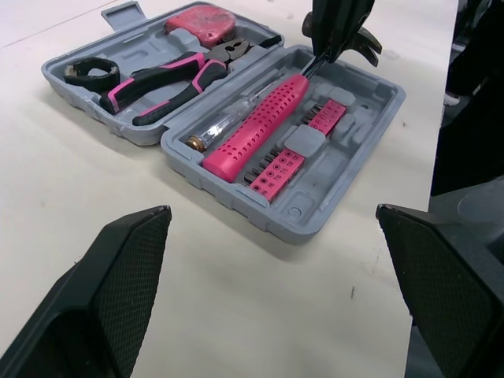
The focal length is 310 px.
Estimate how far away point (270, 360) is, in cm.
14.3
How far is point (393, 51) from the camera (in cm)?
35.9
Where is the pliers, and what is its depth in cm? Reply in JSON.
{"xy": [170, 74], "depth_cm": 25.8}
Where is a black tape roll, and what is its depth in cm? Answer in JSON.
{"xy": [86, 72], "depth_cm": 25.5}
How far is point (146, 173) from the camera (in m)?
0.201
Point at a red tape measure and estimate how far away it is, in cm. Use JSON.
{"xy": [200, 19], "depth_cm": 31.6}
